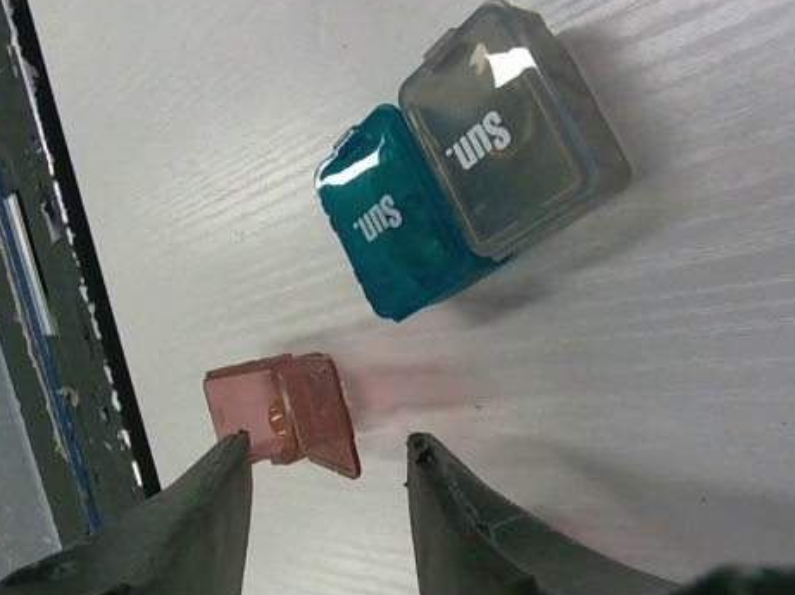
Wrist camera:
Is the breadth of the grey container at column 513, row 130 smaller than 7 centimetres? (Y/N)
Y.
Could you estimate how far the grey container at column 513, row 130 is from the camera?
I'd say 4.6 inches.
